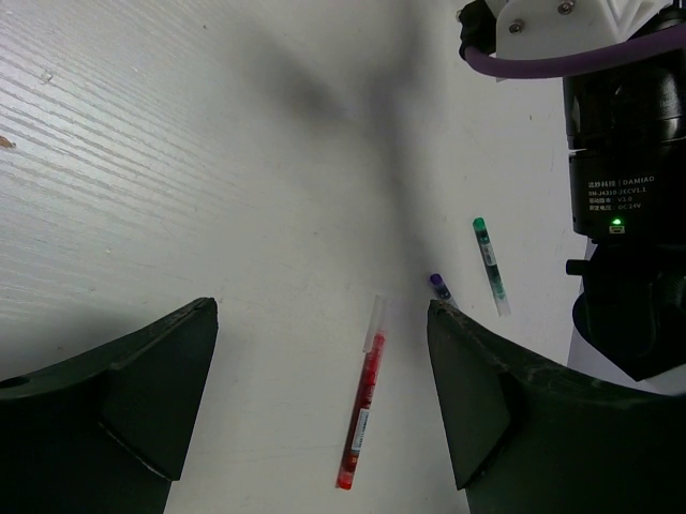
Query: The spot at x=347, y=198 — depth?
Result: 28.2 cm, roughly.
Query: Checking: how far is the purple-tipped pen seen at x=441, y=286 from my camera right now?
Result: 37.3 cm.
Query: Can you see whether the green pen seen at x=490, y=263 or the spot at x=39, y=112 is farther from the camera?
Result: It's the green pen seen at x=490, y=263.
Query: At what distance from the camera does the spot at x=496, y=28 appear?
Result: That's 17.0 cm.
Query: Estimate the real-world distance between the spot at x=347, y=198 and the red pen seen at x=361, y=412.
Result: Around 15.4 cm, point to point.
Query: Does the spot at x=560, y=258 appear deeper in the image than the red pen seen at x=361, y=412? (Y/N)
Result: Y
